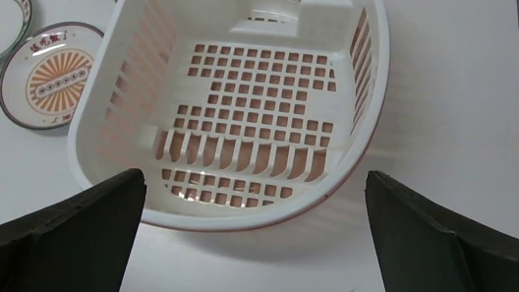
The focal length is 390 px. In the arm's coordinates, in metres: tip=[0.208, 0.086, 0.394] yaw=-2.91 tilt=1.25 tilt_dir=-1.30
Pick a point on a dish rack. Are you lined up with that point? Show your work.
Dish rack: at (236, 85)
Where the gripper would land if lowered straight down: (301, 252)
Gap right in the image ≈ -0.092 m
Gap up in the image ≈ 0.243 m
Image right, in the arm's axes = (cos(yaw), sin(yaw)) = (cos(-2.91), sin(-2.91)) = (-0.973, -0.230)
Image up, in the arm's axes = (-sin(yaw), cos(yaw)) = (0.230, -0.973)
Move = gap right * image right + gap up * image up = -0.092 * (-0.973, -0.230) + 0.243 * (0.230, -0.973) = (0.145, -0.215) m
New position = tip + move = (0.208, 0.086) + (0.145, -0.215) = (0.353, -0.129) m
Length of the move = sqrt(0.145^2 + (-0.215)^2) = 0.259 m
Lined up (within 0.02 m)? 0.259 >= 0.02, so no
